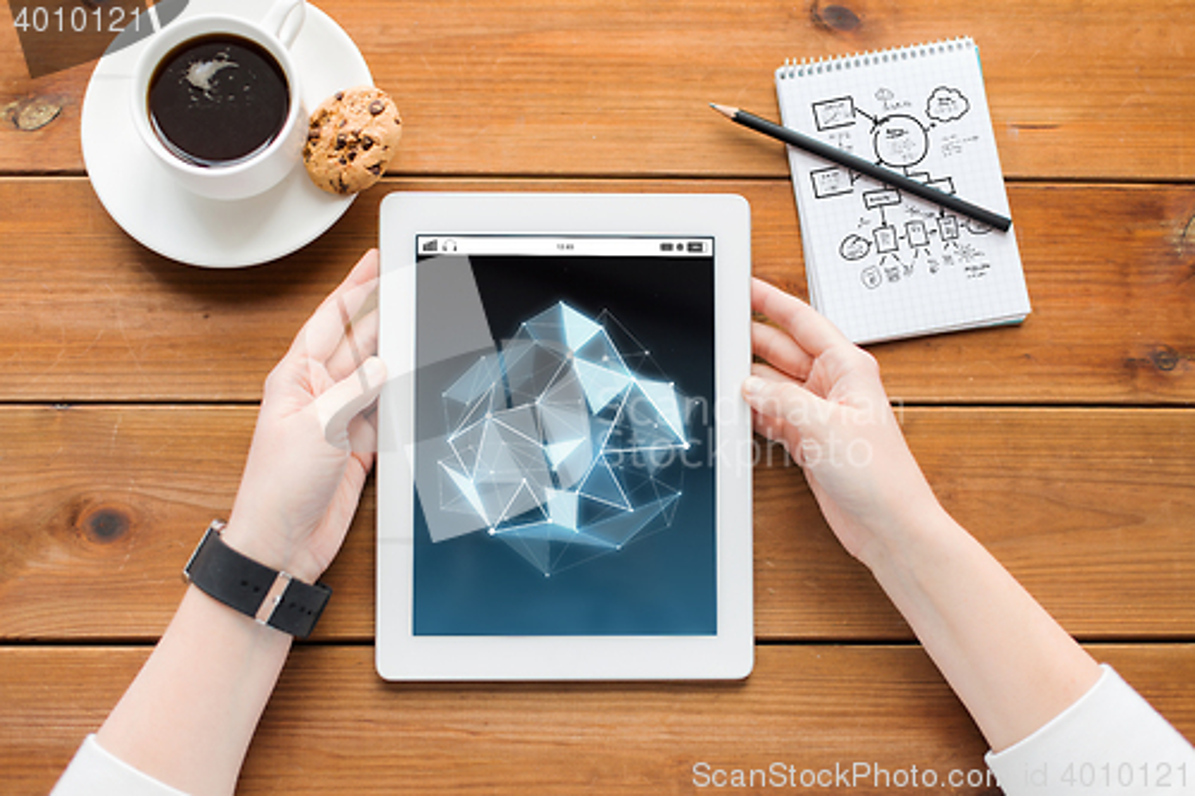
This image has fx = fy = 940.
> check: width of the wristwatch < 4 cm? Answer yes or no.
yes
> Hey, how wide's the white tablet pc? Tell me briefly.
That'd be about 17.8 cm.
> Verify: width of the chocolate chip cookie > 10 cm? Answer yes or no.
no
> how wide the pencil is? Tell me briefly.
Approximately 0.7 cm.
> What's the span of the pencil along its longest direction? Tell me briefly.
It comes to about 16.5 cm.
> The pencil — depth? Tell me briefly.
About 48.2 cm from the camera.
